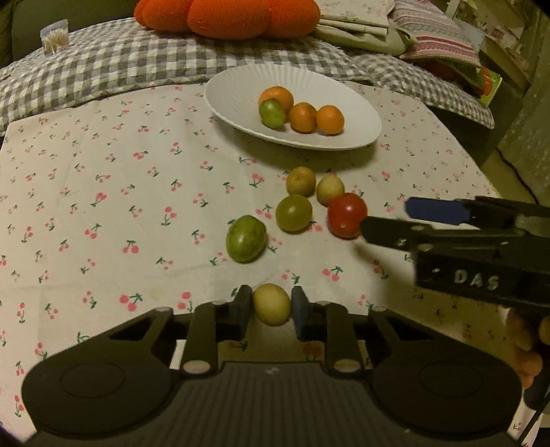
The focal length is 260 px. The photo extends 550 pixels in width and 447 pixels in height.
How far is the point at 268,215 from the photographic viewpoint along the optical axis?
216mm

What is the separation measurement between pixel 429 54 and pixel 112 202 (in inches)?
29.84

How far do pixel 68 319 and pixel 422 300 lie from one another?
0.932ft

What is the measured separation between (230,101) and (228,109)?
0.022 m

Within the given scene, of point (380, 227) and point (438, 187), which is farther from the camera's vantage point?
point (438, 187)

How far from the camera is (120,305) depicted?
15.2 centimetres

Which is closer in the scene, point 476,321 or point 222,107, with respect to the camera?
point 476,321

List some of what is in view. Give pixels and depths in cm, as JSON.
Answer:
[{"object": "orange pumpkin cushion", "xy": [226, 15], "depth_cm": 27.3}, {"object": "green oval fruit", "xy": [246, 238], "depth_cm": 17.5}, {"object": "pale yellow fruit", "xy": [271, 304], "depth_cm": 14.2}, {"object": "red tomato", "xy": [347, 214], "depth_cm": 19.7}, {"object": "green grape-like fruit", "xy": [294, 213], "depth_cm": 19.8}, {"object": "white plate", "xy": [233, 92], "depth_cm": 28.2}]

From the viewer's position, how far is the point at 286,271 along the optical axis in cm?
18.7

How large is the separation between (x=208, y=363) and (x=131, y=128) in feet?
0.964

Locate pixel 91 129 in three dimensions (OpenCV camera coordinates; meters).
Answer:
(-0.233, -0.131, 0.251)

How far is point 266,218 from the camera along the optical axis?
213 mm

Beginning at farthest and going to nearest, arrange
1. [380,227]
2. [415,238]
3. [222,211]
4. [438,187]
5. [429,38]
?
1. [429,38]
2. [438,187]
3. [222,211]
4. [380,227]
5. [415,238]

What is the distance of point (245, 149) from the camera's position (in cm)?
25.9

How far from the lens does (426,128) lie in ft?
1.226

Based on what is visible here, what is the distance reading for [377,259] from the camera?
0.673ft

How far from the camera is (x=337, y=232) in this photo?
206mm

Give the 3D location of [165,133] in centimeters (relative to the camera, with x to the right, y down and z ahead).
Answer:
(-11.7, -10.8, 25.2)
